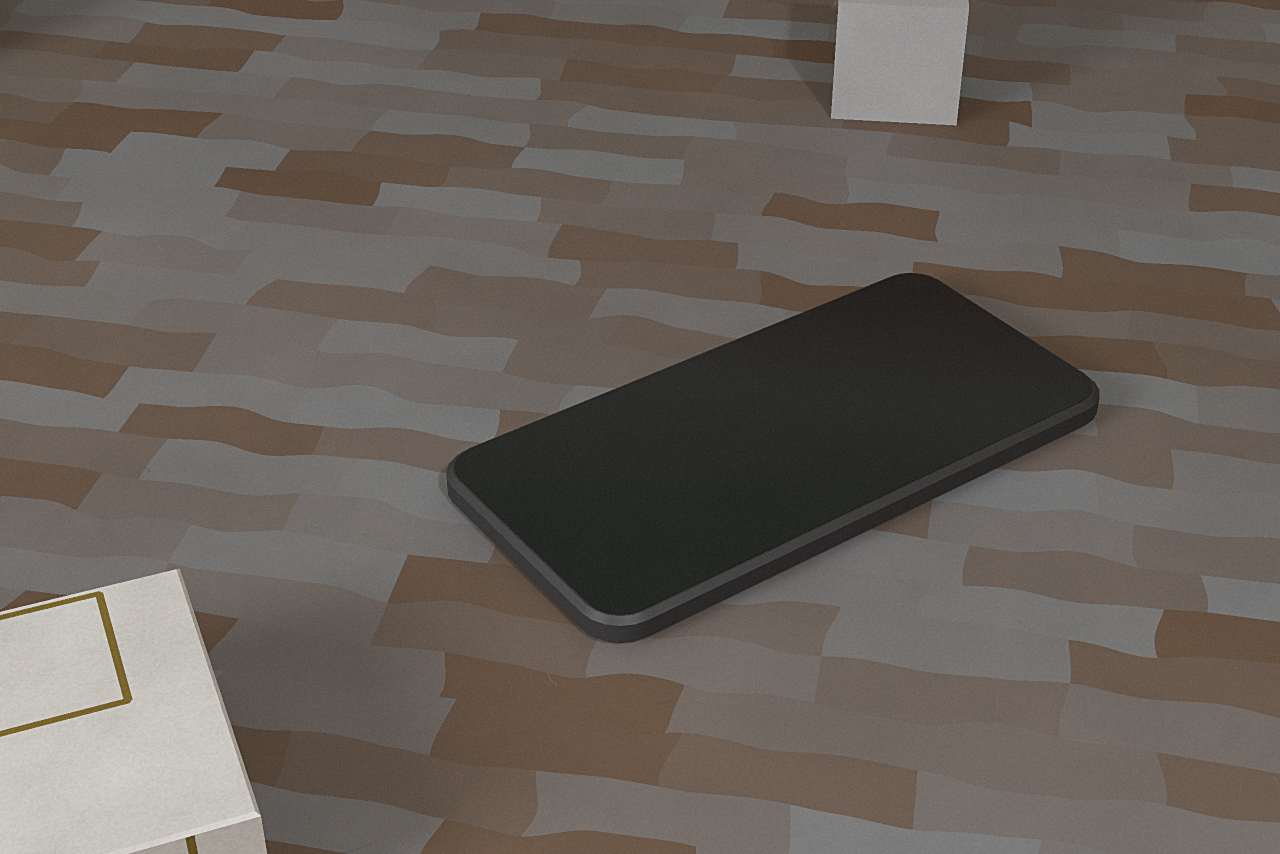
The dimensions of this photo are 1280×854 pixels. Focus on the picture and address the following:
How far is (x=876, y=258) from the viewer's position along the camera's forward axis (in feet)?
1.879

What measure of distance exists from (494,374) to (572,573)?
3.69 inches

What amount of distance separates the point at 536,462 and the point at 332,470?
52 mm

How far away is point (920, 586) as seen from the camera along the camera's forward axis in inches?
17.97

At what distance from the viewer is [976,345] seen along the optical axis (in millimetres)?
522

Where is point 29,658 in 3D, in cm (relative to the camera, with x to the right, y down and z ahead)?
(-12.2, 4.6, 39.4)

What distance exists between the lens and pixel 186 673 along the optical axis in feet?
1.282

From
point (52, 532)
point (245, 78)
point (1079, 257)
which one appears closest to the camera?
point (52, 532)

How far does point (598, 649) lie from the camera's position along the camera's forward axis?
1.441 ft

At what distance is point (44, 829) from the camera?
35.8 cm

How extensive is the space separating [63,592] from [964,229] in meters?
0.281

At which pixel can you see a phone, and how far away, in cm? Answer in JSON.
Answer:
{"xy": [764, 452], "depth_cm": 48.4}

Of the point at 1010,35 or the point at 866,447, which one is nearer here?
the point at 866,447

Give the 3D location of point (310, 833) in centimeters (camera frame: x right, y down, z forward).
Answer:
(-6.6, 8.1, 39.6)

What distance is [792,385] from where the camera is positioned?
1.663 ft

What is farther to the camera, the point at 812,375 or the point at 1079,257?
the point at 1079,257

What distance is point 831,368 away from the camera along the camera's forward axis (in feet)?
1.683

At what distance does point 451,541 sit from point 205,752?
0.355 feet
